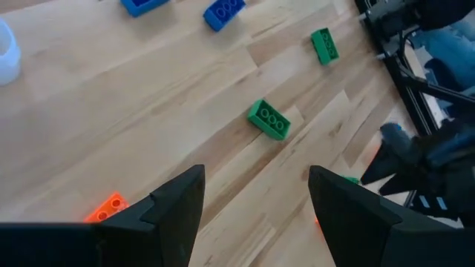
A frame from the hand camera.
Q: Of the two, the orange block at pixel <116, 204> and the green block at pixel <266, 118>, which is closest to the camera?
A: The orange block
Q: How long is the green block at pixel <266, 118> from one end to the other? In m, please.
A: 0.071 metres
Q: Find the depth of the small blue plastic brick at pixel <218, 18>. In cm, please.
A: 34.2 centimetres
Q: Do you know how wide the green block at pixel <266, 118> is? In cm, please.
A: 3.9 centimetres
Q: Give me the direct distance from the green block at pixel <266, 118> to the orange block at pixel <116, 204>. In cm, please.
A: 22.7 centimetres
